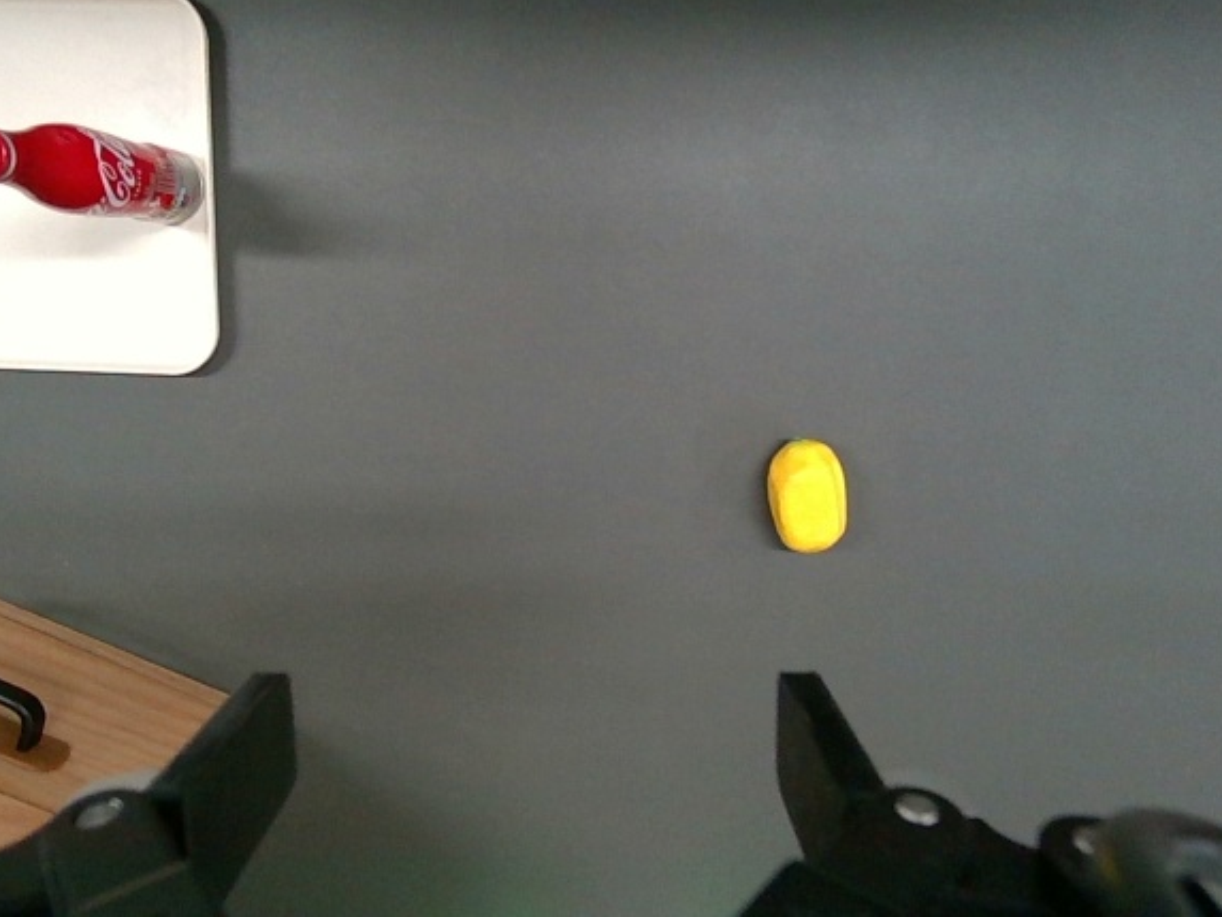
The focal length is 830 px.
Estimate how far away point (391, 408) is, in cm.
59.9
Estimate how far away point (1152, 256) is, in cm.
55.9
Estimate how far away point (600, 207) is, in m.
0.569
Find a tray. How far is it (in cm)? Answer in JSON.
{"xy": [1, 282], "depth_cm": 59.6}
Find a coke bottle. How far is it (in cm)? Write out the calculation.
Pixel: (71, 169)
Edge pixels: (58, 209), (79, 127)
Size in pixels = √((79 − 58)² + (209 − 127)²) = 85 px
True size ≈ 4.8 cm
Depth = focal length × true size ÷ size in pixels = 830 × 4.8 ÷ 85 = 46.9 cm
